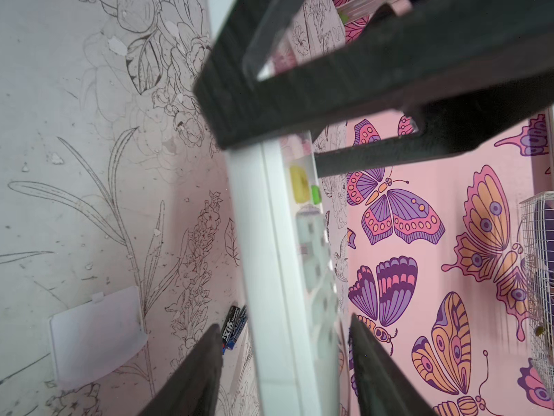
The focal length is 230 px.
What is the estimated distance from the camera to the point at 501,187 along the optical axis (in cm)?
46.2

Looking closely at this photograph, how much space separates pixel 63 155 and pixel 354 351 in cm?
18.8

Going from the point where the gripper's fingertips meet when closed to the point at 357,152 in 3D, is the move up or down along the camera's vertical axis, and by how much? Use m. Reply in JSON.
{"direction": "up", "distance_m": 0.071}

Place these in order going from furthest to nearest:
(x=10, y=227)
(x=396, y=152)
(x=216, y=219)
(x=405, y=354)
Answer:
(x=405, y=354), (x=216, y=219), (x=10, y=227), (x=396, y=152)

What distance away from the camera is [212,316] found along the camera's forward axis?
0.774 feet

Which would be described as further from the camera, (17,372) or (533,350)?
(533,350)

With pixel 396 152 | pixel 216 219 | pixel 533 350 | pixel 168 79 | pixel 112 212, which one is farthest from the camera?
pixel 533 350

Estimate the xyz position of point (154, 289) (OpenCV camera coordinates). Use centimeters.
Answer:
(-9.6, 6.0, 19.0)

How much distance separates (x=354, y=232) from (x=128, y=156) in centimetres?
54.9

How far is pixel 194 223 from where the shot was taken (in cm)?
22.1

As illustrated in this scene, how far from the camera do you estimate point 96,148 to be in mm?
161

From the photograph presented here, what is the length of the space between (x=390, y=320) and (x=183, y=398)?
61.4 centimetres

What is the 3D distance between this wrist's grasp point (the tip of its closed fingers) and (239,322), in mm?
180

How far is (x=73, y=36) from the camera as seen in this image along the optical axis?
0.152 meters

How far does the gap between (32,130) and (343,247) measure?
1.769 ft

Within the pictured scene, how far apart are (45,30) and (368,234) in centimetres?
61.1

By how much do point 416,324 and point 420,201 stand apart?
26.4cm

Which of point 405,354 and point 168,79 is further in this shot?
point 405,354

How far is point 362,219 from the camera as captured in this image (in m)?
0.606

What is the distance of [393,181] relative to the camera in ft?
1.879

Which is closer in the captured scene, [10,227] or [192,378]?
[192,378]

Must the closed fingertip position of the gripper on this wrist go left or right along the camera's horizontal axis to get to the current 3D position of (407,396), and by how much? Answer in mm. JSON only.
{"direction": "right", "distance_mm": 30}

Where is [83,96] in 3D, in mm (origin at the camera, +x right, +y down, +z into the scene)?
(-125, -68, 156)

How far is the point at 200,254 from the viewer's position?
227mm

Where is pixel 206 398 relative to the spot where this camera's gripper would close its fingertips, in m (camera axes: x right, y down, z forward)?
(-0.026, 0.011, -0.015)

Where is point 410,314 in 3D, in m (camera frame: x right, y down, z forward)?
(0.312, 0.232, 0.536)

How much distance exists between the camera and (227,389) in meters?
0.250
